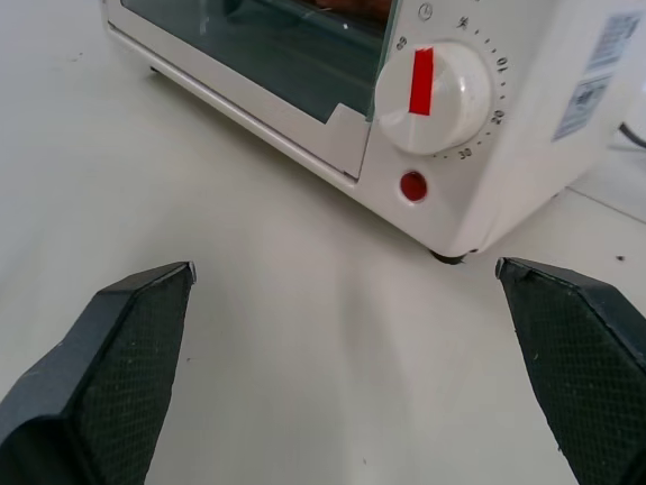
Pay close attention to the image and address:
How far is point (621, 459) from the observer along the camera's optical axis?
2.46 inches

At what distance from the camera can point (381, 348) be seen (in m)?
0.182

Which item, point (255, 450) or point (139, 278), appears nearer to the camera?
point (139, 278)

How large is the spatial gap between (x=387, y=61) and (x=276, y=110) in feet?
0.262

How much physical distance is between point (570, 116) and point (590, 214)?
111 mm

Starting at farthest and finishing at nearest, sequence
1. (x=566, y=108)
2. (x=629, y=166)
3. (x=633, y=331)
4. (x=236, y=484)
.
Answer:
(x=629, y=166)
(x=566, y=108)
(x=236, y=484)
(x=633, y=331)

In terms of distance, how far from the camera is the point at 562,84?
0.168 m

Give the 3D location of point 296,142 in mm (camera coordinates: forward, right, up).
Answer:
(227, -14, 51)

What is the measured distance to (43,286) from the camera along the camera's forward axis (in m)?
0.186

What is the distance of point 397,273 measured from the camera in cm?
21.9

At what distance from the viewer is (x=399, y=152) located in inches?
7.34

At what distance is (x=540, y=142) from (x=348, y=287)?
106 mm

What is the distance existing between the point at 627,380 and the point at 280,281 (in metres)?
0.159

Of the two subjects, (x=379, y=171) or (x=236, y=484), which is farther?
(x=379, y=171)

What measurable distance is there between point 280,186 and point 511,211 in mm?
130

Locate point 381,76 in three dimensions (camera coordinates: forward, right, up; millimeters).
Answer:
(169, 22, 63)

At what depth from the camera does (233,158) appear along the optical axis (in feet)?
0.940

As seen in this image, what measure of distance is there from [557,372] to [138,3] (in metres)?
0.326

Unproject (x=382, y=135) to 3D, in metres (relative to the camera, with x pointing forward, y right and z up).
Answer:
(0.191, 0.026, 0.046)

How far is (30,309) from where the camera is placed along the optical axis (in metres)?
0.176

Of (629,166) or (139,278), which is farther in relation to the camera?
(629,166)

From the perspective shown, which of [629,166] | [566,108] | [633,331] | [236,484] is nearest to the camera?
[633,331]

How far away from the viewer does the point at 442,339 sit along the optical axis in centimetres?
18.9
